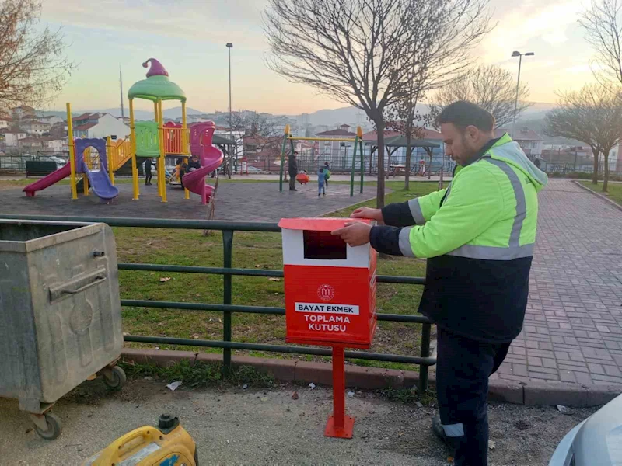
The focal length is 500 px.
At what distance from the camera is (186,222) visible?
3426 millimetres

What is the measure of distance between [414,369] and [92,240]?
8.03 ft

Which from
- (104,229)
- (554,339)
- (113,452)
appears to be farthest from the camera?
(554,339)

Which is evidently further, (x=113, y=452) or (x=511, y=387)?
(x=511, y=387)

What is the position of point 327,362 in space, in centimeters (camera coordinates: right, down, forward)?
(13, 101, 386)

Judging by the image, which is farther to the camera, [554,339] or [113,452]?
[554,339]

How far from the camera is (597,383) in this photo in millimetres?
3641

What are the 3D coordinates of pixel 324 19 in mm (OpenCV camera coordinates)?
(231, -3641, 8430)

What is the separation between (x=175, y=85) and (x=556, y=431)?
1663 cm

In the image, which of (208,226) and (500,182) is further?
(208,226)

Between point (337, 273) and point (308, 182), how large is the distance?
83.8 ft

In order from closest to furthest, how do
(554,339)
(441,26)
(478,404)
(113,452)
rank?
(113,452), (478,404), (554,339), (441,26)

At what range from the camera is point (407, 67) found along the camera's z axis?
28.5 feet

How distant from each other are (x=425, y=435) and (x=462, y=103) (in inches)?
75.1

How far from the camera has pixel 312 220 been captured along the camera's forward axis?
2527mm

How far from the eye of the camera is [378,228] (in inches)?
92.6

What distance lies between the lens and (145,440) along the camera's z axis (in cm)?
206

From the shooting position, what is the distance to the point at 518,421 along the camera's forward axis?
124 inches

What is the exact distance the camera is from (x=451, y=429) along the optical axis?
8.07 feet

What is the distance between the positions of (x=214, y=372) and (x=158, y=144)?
15.0 metres

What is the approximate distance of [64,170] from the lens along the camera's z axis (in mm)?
17500

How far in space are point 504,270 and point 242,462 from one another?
171 centimetres

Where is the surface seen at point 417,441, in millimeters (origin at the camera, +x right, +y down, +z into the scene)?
(621, 1212, 2879)
